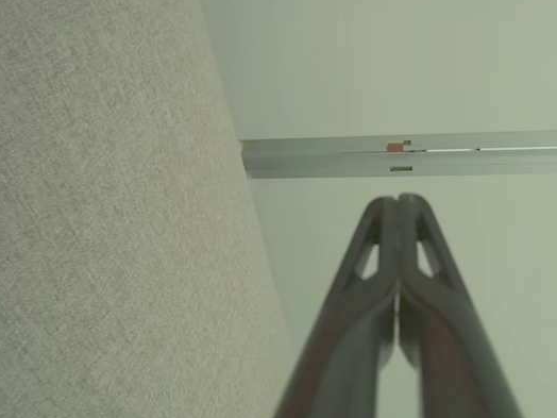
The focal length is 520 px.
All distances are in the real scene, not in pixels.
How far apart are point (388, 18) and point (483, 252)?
0.376m

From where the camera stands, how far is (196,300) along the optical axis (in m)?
0.351

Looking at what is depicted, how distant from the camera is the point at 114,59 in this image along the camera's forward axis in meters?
0.265

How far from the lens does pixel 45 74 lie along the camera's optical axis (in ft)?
0.729

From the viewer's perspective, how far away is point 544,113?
2.011 feet

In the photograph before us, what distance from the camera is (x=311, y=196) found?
0.762 m

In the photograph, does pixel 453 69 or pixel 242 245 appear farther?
pixel 453 69

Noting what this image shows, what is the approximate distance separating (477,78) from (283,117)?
264mm

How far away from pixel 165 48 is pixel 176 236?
11.1cm

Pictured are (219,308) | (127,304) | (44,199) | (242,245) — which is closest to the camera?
(44,199)

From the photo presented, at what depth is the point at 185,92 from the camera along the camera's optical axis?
0.339 meters

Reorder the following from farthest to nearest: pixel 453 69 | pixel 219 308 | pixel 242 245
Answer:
pixel 453 69 → pixel 242 245 → pixel 219 308

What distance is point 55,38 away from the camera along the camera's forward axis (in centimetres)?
22.8

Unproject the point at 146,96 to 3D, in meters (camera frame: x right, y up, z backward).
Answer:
(-0.069, 0.061, -0.293)

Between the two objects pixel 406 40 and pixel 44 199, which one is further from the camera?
pixel 406 40

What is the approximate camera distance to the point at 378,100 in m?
0.660

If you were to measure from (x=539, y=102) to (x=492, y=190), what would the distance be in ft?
0.456

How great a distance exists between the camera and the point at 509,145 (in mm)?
652

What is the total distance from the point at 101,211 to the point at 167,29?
0.124 metres

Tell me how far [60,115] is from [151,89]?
0.253 ft

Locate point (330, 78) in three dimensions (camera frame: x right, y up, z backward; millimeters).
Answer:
(66, 169, -661)

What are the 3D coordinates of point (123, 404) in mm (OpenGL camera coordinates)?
(-74, -95, -275)

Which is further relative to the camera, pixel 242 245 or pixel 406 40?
pixel 406 40
